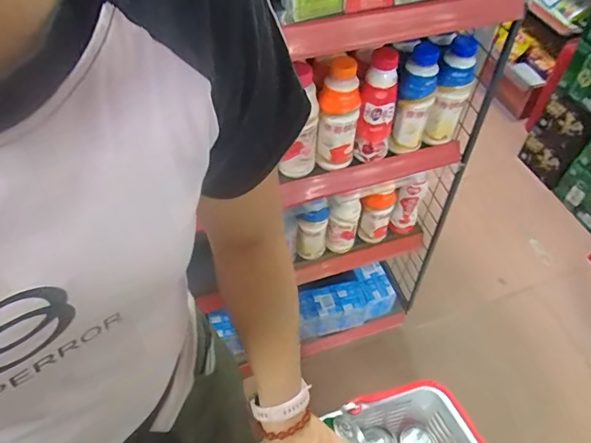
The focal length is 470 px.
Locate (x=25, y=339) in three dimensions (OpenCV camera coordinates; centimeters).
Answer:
(-13.0, 5.7, 22.9)

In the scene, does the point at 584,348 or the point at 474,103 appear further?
the point at 584,348

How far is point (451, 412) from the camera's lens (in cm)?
63.6

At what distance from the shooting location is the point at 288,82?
344mm

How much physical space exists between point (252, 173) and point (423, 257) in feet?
2.969

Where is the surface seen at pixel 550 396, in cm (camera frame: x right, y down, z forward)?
(75.6, 51.8, 140.6)

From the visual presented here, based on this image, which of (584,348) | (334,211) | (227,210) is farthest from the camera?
(584,348)

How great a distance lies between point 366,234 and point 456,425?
0.506 m

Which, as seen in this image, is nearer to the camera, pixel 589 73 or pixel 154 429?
pixel 154 429

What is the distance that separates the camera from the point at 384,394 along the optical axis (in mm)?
631

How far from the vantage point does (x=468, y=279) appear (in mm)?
1727

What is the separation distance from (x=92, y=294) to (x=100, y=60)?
0.116 metres

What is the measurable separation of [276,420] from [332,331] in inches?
32.91

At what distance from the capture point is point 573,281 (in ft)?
5.151

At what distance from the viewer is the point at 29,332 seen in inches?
9.00

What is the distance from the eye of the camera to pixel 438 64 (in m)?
0.793

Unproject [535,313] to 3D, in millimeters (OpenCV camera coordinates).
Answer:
(783, 300, 1547)

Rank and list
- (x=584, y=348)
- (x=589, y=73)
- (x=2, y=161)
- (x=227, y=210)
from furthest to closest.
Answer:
1. (x=589, y=73)
2. (x=584, y=348)
3. (x=227, y=210)
4. (x=2, y=161)

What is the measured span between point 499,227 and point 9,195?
1.803m

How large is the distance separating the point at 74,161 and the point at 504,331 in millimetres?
1625

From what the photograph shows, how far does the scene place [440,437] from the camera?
0.671m

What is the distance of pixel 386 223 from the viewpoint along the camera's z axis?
3.449ft

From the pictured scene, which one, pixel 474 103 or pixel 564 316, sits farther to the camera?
pixel 564 316
